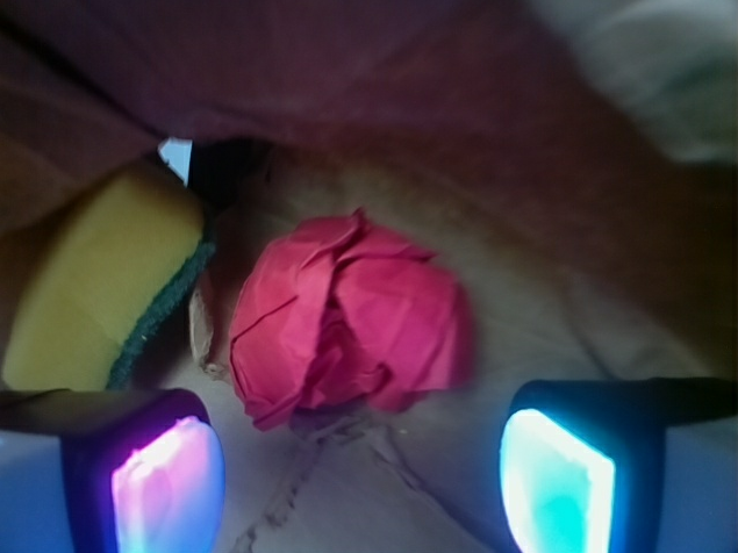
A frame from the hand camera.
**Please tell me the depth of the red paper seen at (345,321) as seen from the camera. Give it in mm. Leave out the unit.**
75

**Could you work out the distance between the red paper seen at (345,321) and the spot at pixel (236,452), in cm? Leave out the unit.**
5.7

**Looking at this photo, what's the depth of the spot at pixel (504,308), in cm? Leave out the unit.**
11.3

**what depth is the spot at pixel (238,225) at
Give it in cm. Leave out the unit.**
12.6

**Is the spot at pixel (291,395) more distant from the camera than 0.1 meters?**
No.

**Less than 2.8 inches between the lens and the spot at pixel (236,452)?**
No.

